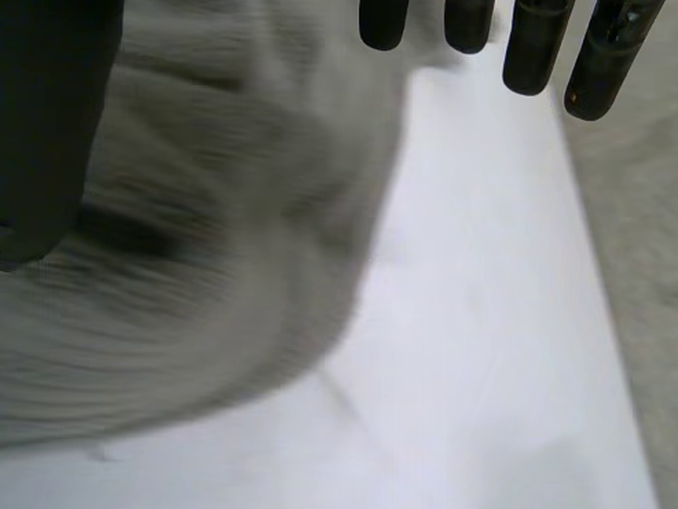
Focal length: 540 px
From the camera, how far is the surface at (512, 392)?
39.0 centimeters
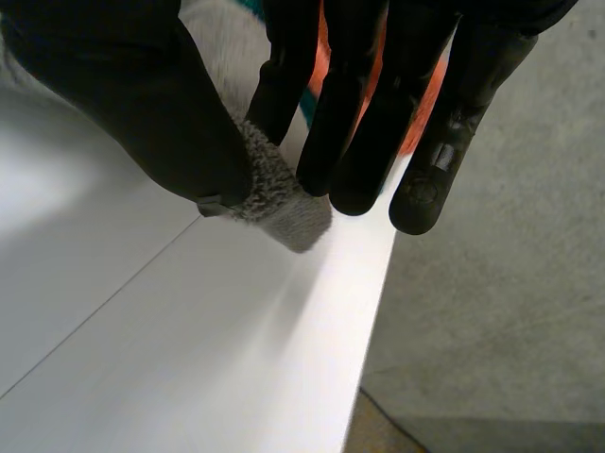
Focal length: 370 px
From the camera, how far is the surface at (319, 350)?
20.5 centimeters
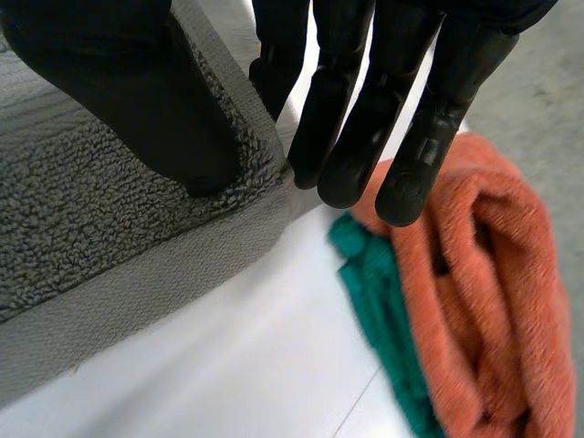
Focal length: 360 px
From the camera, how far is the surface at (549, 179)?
54.5 centimeters
